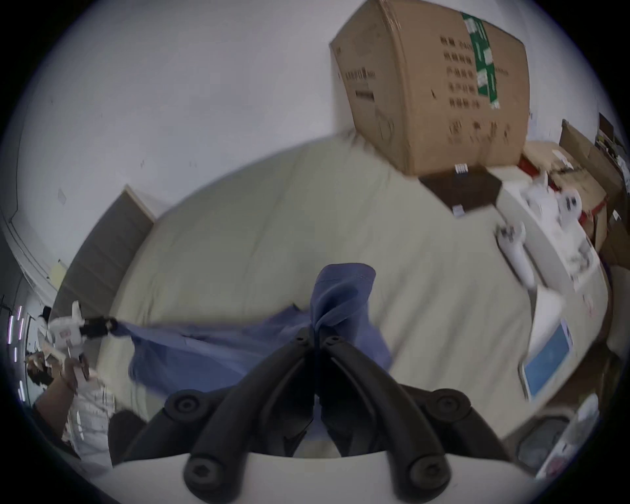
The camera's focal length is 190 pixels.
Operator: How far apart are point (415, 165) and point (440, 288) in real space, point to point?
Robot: 35.7 cm
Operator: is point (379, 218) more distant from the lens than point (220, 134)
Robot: no
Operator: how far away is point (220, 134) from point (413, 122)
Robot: 93.8 cm
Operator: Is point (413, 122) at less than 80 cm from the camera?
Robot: yes
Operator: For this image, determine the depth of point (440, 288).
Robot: 25.2 cm
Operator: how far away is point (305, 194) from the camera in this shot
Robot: 52.2 cm
